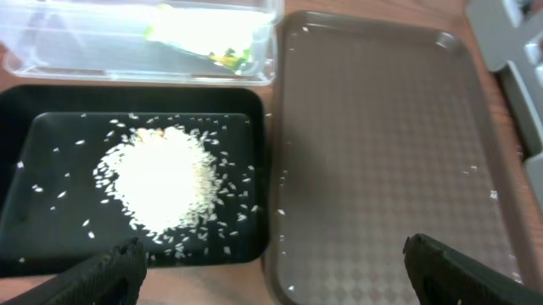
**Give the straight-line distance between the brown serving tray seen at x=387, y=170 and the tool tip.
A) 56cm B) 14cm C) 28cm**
C)

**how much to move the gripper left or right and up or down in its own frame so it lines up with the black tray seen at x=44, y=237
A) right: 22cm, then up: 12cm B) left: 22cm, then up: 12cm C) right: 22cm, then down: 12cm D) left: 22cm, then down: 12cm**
D)

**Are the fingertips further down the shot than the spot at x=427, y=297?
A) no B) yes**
A)

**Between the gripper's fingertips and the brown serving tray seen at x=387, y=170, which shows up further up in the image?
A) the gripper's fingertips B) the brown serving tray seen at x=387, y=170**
B)

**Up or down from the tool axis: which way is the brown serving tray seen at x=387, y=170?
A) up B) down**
B)

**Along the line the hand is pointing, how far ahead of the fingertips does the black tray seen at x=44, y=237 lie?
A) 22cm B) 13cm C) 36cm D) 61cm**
B)

